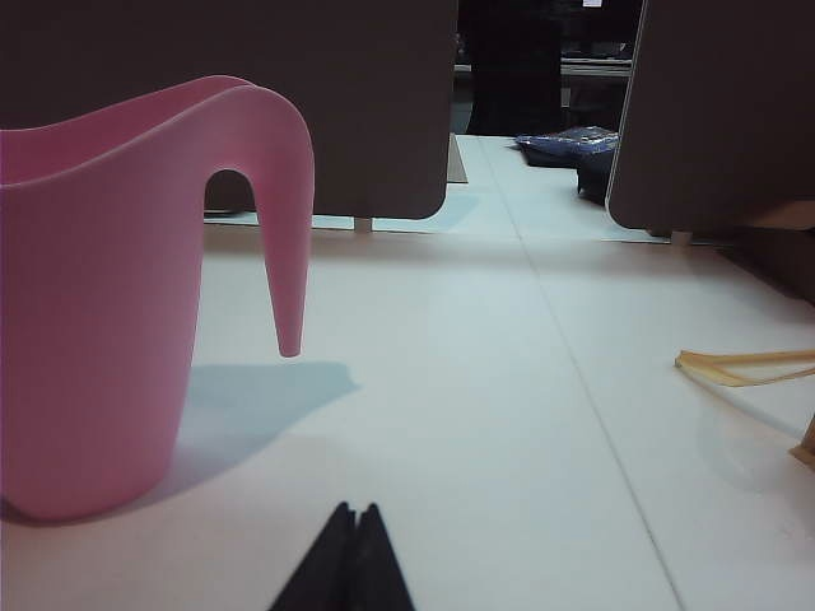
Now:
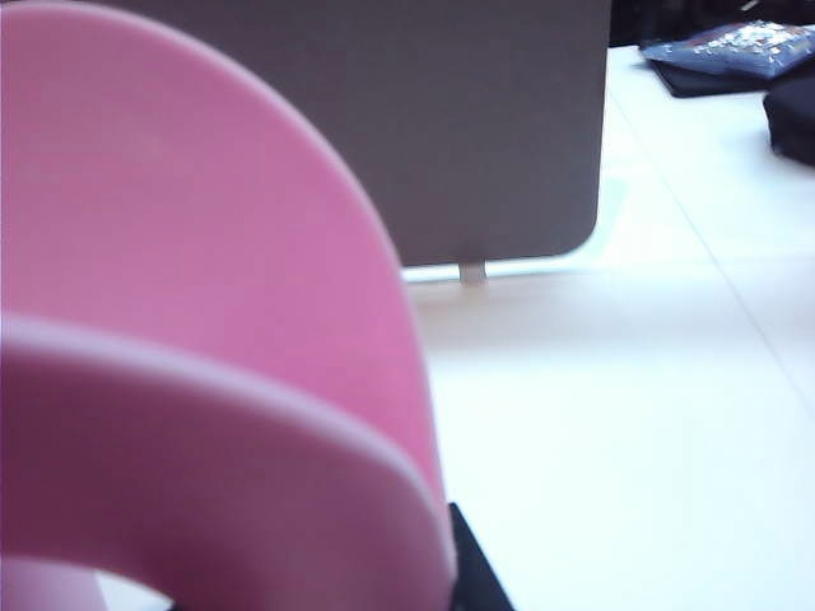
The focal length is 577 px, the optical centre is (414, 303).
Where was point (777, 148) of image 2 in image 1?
[581, 193]
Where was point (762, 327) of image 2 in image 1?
[534, 263]
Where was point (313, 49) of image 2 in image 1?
[277, 50]
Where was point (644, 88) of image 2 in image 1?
[510, 159]
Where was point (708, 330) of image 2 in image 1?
[503, 262]
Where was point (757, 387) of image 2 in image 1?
[520, 283]
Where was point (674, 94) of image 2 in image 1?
[528, 164]
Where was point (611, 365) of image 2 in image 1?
[440, 270]
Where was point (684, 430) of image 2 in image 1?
[472, 295]
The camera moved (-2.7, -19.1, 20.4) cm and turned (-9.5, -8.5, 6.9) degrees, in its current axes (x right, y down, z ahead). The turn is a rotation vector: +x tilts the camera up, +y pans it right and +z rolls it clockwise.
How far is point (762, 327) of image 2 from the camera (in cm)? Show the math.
Same point in image 1: (534, 263)
Lens distortion: small
Without the rotation = (534, 263) rotated by (9.5, 8.5, -6.9) degrees = (619, 140)
Shift in y = 140 - 327 = -187 px
Pixels from centre = 140 - 303 = -163 px
Depth = (focal length · move down - pixels from centre · move ahead) / shift = (577 · (-19.1) - (-163) · 20.4) / (-187) = (-11020.7 - (-3325.2)) / (-187) = -7695.5 / (-187) = 41.2 cm
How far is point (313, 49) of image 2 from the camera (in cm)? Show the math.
Same point in image 1: (277, 50)
Lens distortion: small
Without the rotation = (277, 50) rotated by (9.5, 8.5, -6.9) degrees = (320, -49)
Shift in y = -49 - 49 = -98 px
Pixels from centre = -49 - 303 = -352 px
Depth = (focal length · move down - pixels from centre · move ahead) / shift = (577 · (-19.1) - (-352) · 20.4) / (-98) = (-11020.7 - (-7180.8)) / (-98) = -3839.9 / (-98) = 39.2 cm
